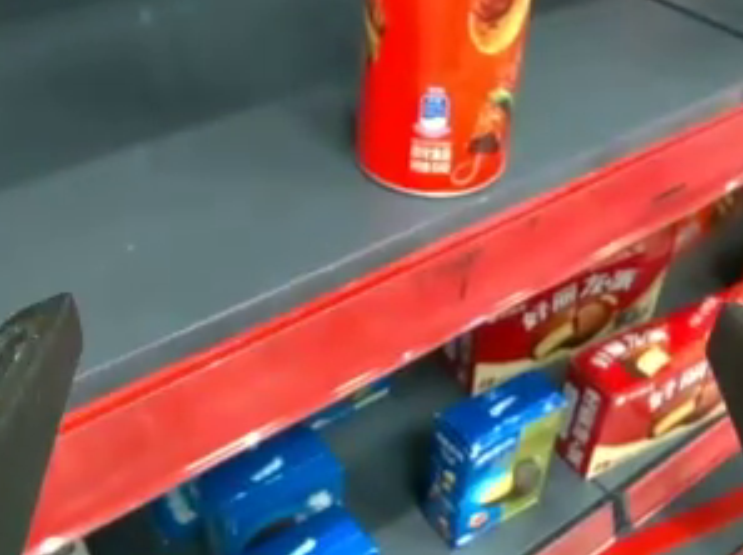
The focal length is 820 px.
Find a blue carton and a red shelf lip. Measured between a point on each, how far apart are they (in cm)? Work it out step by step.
Blue carton: at (499, 426), depth ≈ 61.4 cm
Red shelf lip: at (171, 423), depth ≈ 27.2 cm
Difference across the image ≈ 18.0 cm
Depth difference = 61.4 - 27.2 = 34.2 cm
Straight-line distance = sqrt(difference across the image^2 + depth difference^2) = sqrt(18.0^2 + 34.2^2) = 38.6 cm
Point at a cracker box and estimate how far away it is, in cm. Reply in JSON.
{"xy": [644, 391], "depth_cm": 68.0}
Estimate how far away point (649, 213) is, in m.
0.385
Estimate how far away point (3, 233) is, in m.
0.315
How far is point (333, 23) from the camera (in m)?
0.462
